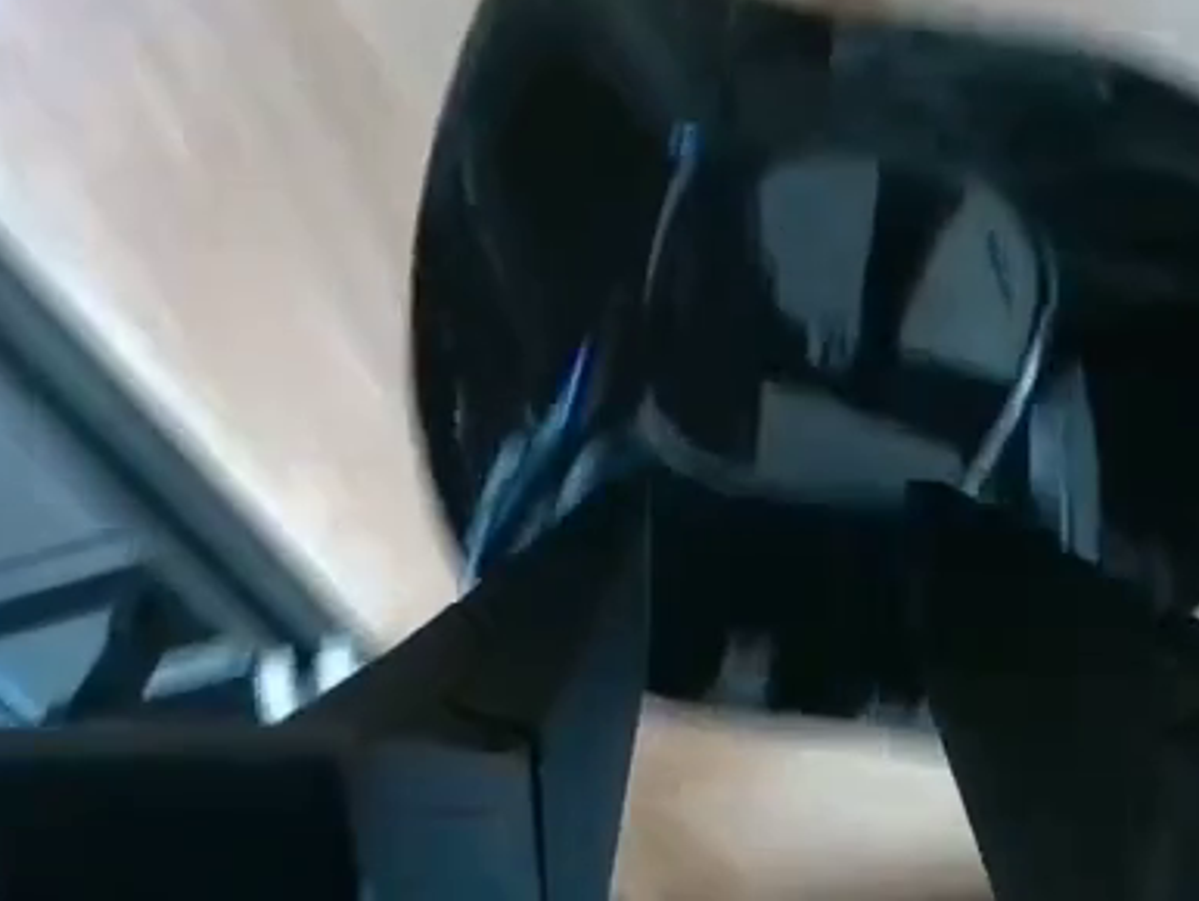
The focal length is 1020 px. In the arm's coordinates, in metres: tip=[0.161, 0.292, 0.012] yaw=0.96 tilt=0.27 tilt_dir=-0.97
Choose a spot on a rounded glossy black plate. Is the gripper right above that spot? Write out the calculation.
Rounded glossy black plate: pixel (865, 374)
Spot straight below the gripper: (778, 519)
Gap right in the picture: about 0.006 m
Gap up in the picture: about 0.020 m
Picture right, in the arm's axes = (cos(yaw), sin(yaw)) = (cos(0.96), sin(0.96)) = (0.574, 0.819)
Picture up, in the arm's axes = (-sin(yaw), cos(yaw)) = (-0.819, 0.574)
Move = gap right * picture right + gap up * picture up = 0.006 * (0.574, 0.819) + 0.020 * (-0.819, 0.574) = (-0.013, 0.016) m
New position = tip + move = (0.161, 0.292) + (-0.013, 0.016) = (0.148, 0.308) m
Length of the move = sqrt((-0.013)^2 + 0.016^2) = 0.021 m
Lined up (within 0.02 m)? 0.021 >= 0.02, so no
